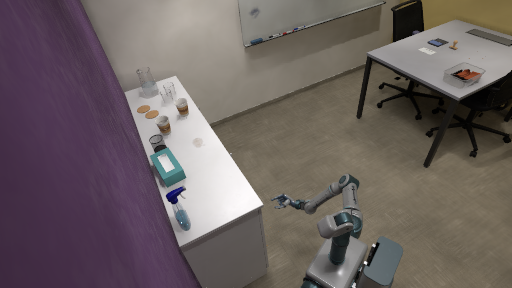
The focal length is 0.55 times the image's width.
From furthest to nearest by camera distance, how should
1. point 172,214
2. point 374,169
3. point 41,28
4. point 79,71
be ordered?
point 374,169
point 172,214
point 79,71
point 41,28

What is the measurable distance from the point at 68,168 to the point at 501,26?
3.591 meters

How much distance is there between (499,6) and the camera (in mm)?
2633

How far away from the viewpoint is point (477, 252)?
6.505 feet

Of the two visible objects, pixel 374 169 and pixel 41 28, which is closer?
pixel 41 28

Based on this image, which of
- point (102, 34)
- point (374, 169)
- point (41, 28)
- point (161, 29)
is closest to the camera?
point (41, 28)

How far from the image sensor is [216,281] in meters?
1.729

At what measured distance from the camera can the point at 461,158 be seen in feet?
8.528

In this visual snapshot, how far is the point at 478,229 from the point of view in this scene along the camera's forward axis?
2.102 meters

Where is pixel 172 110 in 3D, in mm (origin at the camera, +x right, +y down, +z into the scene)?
(-624, -250, 2161)

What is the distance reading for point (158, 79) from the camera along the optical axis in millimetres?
2628

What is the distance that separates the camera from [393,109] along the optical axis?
319.4 cm

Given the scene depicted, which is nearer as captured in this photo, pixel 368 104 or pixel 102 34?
pixel 102 34

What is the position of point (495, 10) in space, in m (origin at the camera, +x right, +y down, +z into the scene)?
(2.213, -1.233, 2.671)

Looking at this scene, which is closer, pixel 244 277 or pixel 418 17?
pixel 244 277

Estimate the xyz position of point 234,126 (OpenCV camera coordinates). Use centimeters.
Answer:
(-24.0, -19.6, 323.1)

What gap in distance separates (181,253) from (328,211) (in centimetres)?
130.9

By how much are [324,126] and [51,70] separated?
2.819 m

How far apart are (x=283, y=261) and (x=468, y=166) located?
1840mm

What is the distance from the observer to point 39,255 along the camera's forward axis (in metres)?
0.223

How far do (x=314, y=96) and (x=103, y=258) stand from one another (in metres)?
3.362

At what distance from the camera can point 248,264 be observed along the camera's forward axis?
180.0cm

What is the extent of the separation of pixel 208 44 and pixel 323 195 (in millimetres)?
1758
